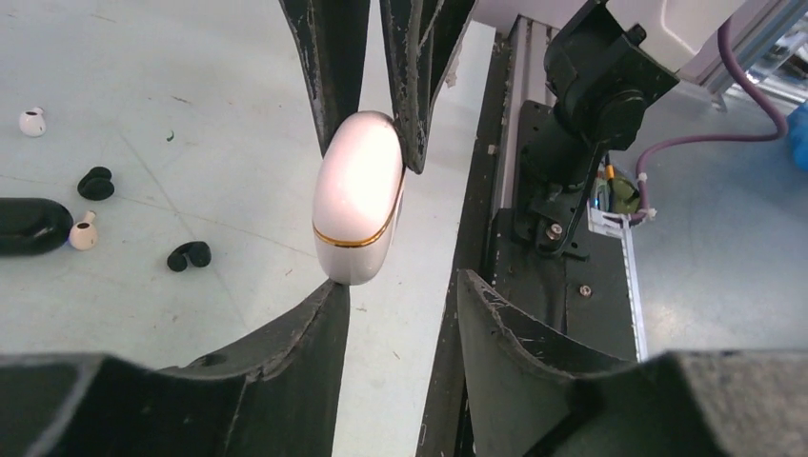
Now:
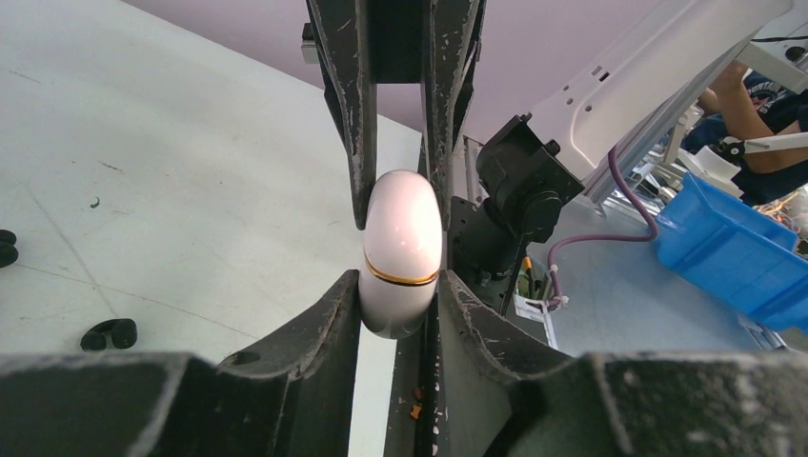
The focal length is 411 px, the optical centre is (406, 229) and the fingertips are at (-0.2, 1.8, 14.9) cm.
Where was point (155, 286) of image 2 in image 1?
[225, 210]
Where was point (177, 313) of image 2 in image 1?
[244, 235]
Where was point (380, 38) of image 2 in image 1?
out of view
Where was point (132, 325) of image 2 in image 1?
[206, 247]
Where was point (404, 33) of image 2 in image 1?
out of view
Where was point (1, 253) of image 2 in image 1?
[100, 188]
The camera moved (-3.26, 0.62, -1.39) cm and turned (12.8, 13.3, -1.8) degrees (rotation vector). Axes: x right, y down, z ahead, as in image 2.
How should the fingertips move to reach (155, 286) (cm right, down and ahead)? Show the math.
Same point in image 1: (225, 210)
Lens distortion: small
Corrected for the turn = (225, 210) rotated by (-12.8, -13.3, 1.8) degrees = (91, 299)
Shift in x = 91 - 155 = -64 px
Pixels from centre = 91 - 406 = -315 px
Depth = (focal length * move right - pixels from centre * move ahead) / shift = (411 * (-3.26) - (-315) * (-1.39)) / (-64) = (-1339.86 - 437.85) / (-64) = -1777.71 / (-64) = 27.8 cm
Right of the camera: about -17.2 cm
Down from the camera: about 3.9 cm
Offset = (right, down, depth) - fingertips = (-17.2, 3.9, 27.8) - (-0.2, 1.8, 14.9) = (-17.0, 2.1, 12.9) cm
Would the fingertips close on that exact spot? no
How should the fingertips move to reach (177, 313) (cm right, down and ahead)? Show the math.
Same point in image 1: (244, 235)
Lens distortion: small
Corrected for the turn = (244, 235) rotated by (-12.8, -13.3, 1.8) degrees = (111, 329)
Shift in x = 111 - 177 = -66 px
Pixels from centre = 111 - 406 = -295 px
Depth = (focal length * move right - pixels from centre * move ahead) / shift = (411 * (-3.26) - (-295) * (-1.39)) / (-66) = (-1339.86 - 410.05) / (-66) = -1749.91 / (-66) = 26.5 cm
Right of the camera: about -14.9 cm
Down from the camera: about 5.5 cm
Offset = (right, down, depth) - fingertips = (-14.9, 5.5, 26.5) - (-0.2, 1.8, 14.9) = (-14.7, 3.7, 11.6) cm
Would the fingertips close on that exact spot? no
